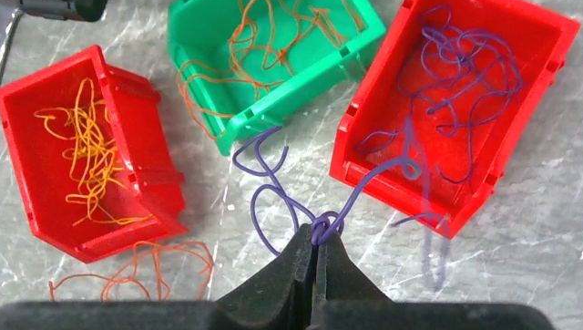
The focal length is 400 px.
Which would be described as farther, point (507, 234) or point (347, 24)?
point (347, 24)

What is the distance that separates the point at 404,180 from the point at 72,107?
0.351 m

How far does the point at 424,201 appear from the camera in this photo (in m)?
0.312

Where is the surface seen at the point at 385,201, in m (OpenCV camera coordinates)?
(0.081, 0.031, 0.333)

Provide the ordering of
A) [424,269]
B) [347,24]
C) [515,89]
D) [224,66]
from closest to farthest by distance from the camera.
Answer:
[515,89]
[424,269]
[347,24]
[224,66]

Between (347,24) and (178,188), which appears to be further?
(178,188)

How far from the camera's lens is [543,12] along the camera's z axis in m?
0.261

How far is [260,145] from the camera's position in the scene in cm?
40.3

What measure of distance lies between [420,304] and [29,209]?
432 millimetres

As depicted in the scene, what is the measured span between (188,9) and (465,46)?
0.239 m

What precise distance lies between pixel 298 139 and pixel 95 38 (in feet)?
0.855

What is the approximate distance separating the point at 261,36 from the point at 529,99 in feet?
0.829

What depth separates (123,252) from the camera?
448mm

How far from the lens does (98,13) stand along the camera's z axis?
0.299 metres

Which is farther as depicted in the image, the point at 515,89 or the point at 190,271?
the point at 190,271

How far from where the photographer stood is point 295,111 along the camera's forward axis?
39.3 cm

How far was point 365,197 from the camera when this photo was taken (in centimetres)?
37.1

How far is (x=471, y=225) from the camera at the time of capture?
1.119 ft

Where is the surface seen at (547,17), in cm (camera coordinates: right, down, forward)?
(17.7, -10.2, 26.0)

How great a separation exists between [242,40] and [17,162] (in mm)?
237

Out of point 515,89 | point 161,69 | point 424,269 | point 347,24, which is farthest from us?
point 161,69

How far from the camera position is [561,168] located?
12.60 inches

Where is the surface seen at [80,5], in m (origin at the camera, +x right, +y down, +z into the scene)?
(-0.141, -0.107, 0.286)
